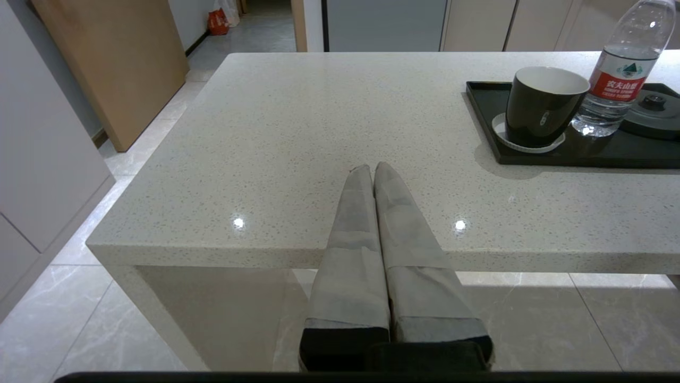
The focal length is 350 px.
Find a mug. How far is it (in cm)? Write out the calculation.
Pixel: (541, 103)
Opposite edges: (532, 147), (555, 67)
Size in pixels = √((555 − 532)² + (147 − 67)²) = 83 px
Real size ≈ 11.4 cm
Depth = focal length × real size / size in pixels = 350 × 11.4 / 83 = 48.1 cm
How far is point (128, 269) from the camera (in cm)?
40.5
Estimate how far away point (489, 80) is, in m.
0.692
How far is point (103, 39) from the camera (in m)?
1.701
